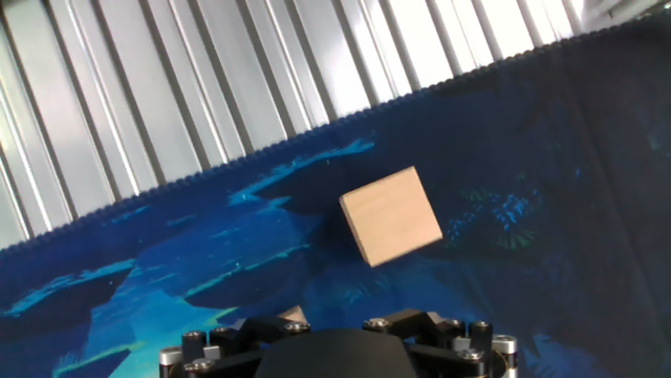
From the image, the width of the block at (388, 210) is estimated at 6 cm.
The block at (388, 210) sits 37 cm from the camera.
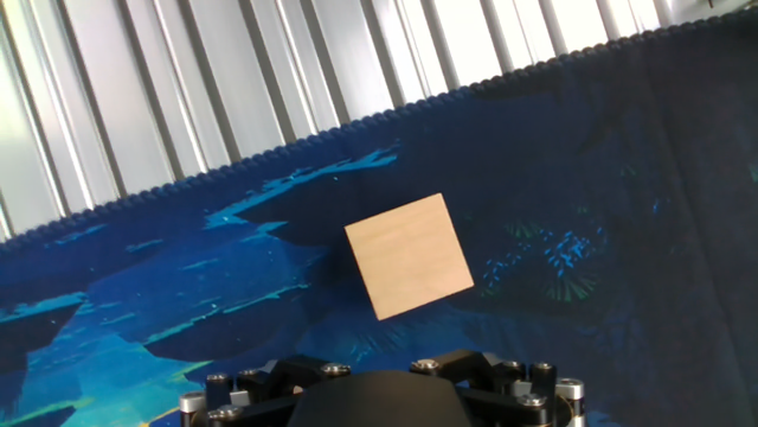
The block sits 32 cm from the camera.
